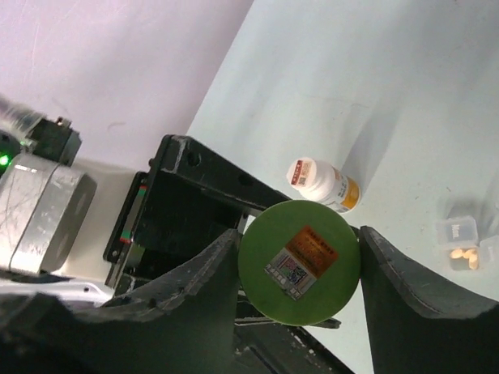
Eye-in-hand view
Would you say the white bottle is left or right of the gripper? right
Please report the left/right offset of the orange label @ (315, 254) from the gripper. 0.5 cm to the right
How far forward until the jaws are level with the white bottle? about 18.1 cm
